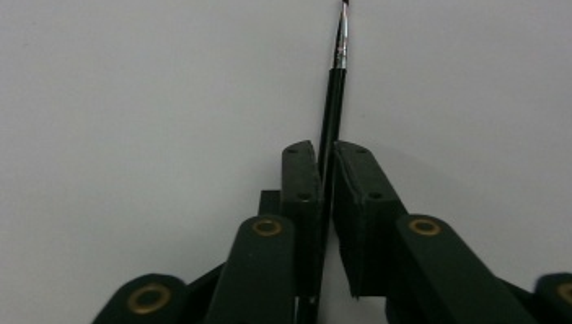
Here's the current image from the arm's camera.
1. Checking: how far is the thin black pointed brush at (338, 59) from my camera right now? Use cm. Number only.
12.8
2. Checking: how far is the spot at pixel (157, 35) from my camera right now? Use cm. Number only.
13.0
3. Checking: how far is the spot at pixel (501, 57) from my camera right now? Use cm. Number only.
13.2
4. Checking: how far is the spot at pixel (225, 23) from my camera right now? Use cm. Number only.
13.3
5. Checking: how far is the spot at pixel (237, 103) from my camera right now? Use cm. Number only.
12.2
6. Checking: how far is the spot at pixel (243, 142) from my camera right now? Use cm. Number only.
11.8
